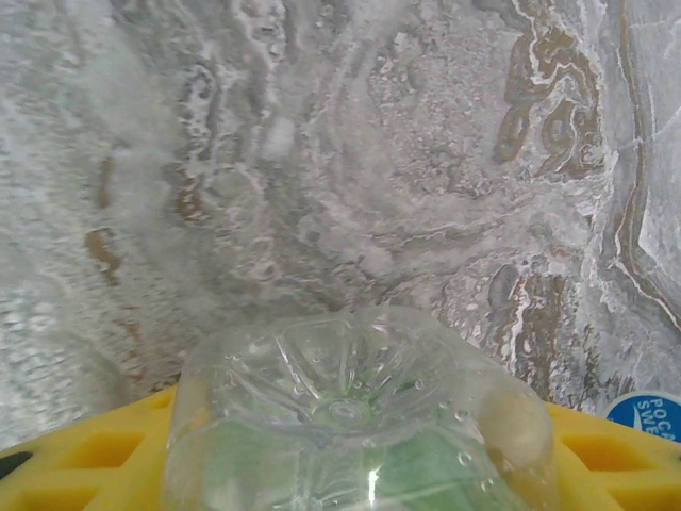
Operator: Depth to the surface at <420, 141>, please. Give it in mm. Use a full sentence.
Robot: The distance from the camera to the surface at <420, 141> is 113mm.
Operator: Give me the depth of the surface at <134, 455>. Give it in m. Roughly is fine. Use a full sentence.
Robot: The camera is separated from the surface at <134, 455> by 0.06m.
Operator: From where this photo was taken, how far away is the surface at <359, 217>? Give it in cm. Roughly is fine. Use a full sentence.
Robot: The distance from the camera to the surface at <359, 217> is 11cm.
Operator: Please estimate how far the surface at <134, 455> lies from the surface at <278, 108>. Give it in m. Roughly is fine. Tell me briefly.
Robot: Straight-line distance, the surface at <134, 455> to the surface at <278, 108>: 0.07m.
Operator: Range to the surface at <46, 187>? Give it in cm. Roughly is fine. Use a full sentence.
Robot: The surface at <46, 187> lies at roughly 8cm from the camera.
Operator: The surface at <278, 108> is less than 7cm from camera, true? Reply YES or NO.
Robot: NO
